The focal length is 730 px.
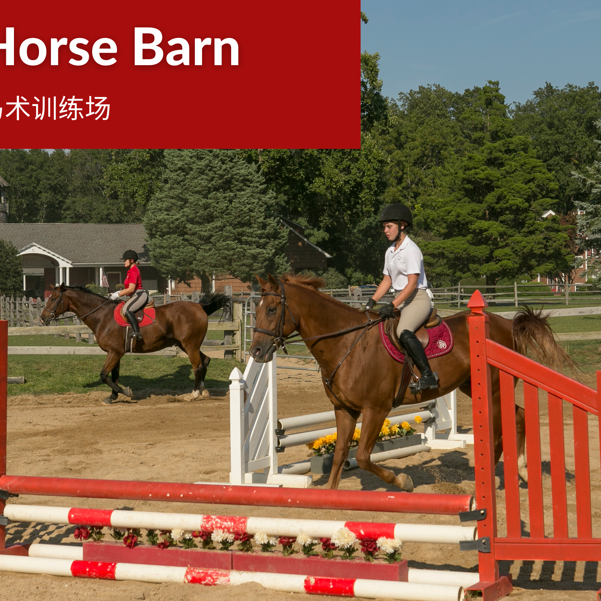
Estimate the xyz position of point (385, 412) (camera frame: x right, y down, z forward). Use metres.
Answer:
(0.75, 1.00, 6.44)

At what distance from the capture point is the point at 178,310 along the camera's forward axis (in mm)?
13837

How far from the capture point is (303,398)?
13.4 m

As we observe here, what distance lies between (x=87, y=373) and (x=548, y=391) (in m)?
13.7

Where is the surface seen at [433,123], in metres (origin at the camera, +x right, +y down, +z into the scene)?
(12.37, -16.52, 67.70)

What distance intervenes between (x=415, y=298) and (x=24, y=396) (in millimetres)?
10054

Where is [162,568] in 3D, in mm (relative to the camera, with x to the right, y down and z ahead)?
(-894, 1735, 4732)

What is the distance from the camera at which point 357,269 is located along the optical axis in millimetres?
58686

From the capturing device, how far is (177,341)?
13.9 m

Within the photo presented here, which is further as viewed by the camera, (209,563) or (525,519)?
(525,519)

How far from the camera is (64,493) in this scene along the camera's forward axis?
5022 millimetres

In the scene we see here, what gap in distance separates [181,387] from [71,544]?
935 centimetres

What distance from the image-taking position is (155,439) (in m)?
9.82

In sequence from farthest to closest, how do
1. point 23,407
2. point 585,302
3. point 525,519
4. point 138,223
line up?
point 138,223, point 585,302, point 23,407, point 525,519

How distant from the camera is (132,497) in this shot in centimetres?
487

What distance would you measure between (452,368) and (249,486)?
2654 millimetres

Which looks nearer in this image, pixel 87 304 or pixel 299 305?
pixel 299 305

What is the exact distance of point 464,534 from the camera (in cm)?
433

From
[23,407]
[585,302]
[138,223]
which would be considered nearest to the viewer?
[23,407]

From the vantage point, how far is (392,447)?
8.33 m

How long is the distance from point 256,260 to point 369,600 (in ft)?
124

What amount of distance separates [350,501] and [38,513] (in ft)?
7.41

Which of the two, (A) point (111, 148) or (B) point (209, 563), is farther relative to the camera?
(A) point (111, 148)
